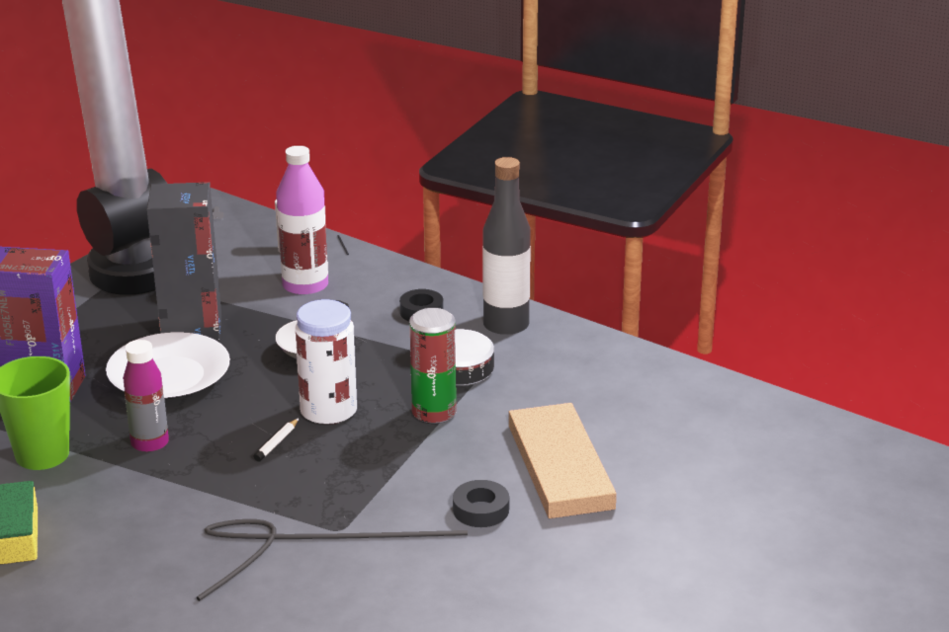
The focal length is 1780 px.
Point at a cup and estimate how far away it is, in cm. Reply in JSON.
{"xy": [36, 410], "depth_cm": 198.9}
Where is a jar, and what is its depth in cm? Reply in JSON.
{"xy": [325, 361], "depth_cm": 206.7}
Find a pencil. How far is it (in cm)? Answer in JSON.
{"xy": [275, 440], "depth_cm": 207.4}
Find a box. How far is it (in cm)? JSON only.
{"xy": [561, 460], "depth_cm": 201.4}
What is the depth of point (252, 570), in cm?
188.5
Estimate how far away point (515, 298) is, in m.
2.270
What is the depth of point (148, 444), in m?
2.068
